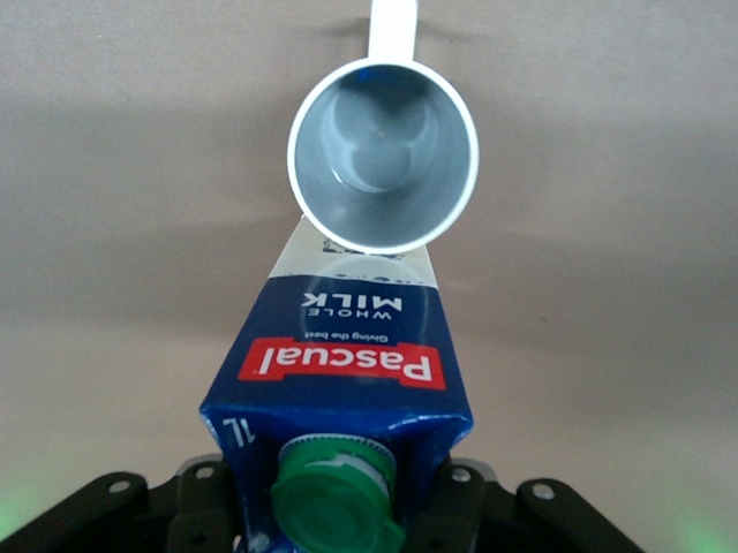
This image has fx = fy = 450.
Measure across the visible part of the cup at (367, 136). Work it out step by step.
Physical span ~ 7.8 cm
Edges: (288, 174), (458, 94)
Span in the image = sqrt((458 - 288)**2 + (174 - 94)**2) = 188 px
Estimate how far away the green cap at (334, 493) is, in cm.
10.7
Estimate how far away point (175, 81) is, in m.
0.265
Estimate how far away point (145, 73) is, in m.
0.263
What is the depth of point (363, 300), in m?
0.157
